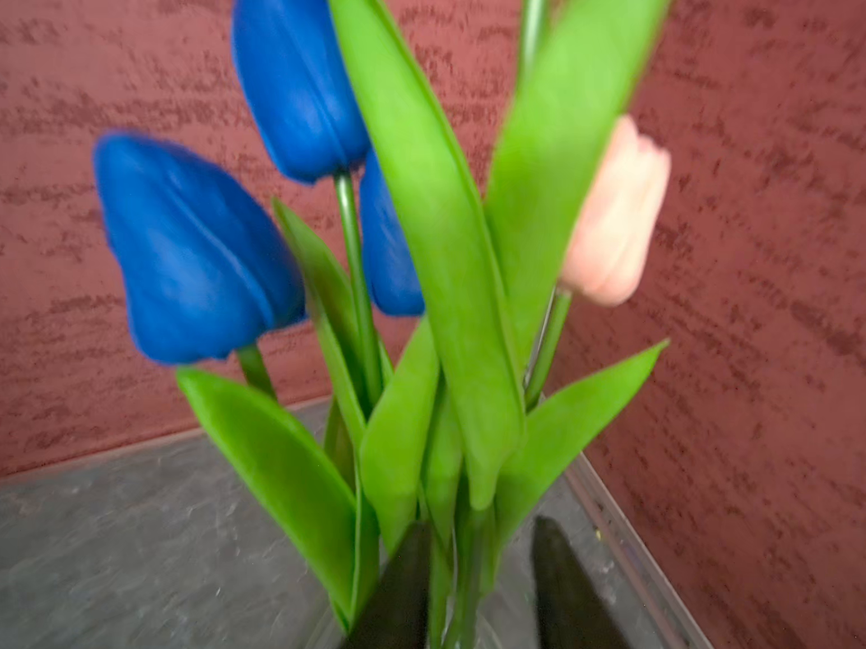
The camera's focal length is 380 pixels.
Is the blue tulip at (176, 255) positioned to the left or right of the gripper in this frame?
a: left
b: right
a: left
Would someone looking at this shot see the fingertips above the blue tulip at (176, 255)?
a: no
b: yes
a: no
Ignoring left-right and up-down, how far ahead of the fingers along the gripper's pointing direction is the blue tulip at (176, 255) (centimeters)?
0.7 centimetres
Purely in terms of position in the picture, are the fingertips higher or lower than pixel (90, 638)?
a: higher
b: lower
a: higher
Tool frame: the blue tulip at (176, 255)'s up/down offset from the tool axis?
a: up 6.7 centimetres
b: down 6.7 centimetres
a: up 6.7 centimetres
